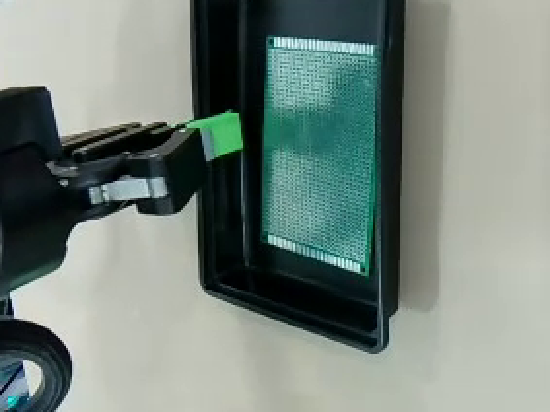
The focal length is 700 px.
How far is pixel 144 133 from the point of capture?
13.47 inches

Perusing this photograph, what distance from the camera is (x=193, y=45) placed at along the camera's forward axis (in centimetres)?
38.4

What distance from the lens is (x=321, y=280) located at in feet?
1.264

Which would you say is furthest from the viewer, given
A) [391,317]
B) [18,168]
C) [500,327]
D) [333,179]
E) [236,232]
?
[236,232]

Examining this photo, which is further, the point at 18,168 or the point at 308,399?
the point at 308,399

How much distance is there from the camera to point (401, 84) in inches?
12.46

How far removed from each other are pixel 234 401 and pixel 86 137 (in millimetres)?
208

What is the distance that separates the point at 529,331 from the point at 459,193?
0.073m

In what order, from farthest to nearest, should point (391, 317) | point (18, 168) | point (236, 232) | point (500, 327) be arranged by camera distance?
1. point (236, 232)
2. point (391, 317)
3. point (500, 327)
4. point (18, 168)

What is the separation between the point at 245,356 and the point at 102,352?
18.8cm

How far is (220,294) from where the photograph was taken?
40.5cm

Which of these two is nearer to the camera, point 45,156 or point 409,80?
point 45,156

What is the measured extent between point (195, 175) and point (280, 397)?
173mm

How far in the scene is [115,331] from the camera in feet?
1.822

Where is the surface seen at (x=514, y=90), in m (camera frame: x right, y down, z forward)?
(0.103, -0.052, 0.288)

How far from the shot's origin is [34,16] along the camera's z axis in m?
0.564

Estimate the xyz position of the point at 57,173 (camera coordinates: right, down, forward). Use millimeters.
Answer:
(-98, -15, 304)

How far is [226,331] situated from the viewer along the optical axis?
45.3 cm

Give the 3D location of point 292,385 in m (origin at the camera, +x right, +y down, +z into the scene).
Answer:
(0.009, 0.111, 0.421)

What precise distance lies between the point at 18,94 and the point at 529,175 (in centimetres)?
22.8

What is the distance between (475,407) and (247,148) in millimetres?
193

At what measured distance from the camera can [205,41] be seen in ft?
1.256

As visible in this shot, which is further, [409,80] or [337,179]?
[337,179]
